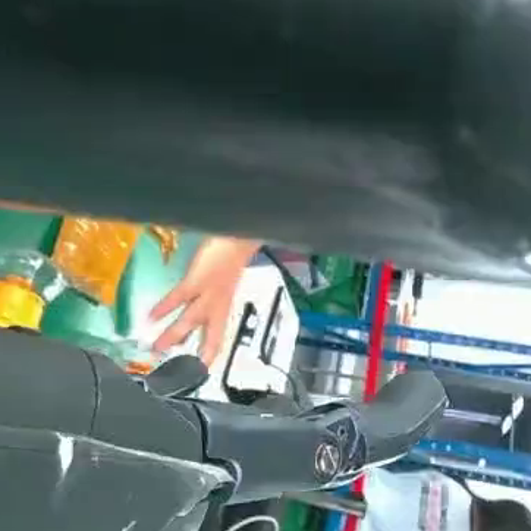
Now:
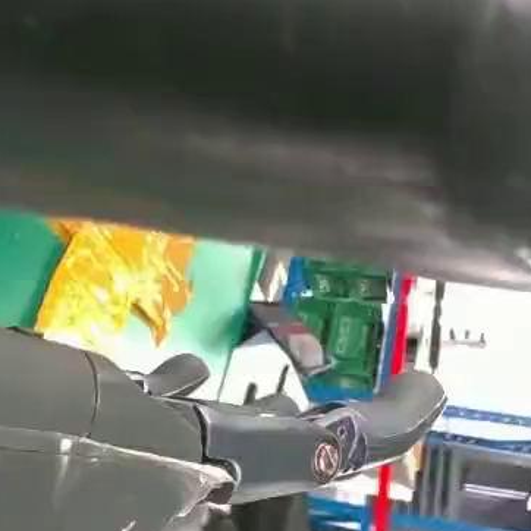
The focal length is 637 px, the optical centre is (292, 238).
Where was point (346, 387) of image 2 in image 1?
[333, 314]
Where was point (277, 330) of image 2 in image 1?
[274, 252]
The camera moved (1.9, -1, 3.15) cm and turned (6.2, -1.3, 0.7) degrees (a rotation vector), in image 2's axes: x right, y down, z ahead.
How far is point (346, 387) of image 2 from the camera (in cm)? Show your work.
Match in image 1: (333, 314)
Lens distortion: small
Without the rotation = (333, 314) rotated by (-6.2, 1.3, -0.7) degrees = (350, 385)
Parallax in x = 350 - 346 = 4 px, too small to triangulate
Depth ~ 253.2 cm
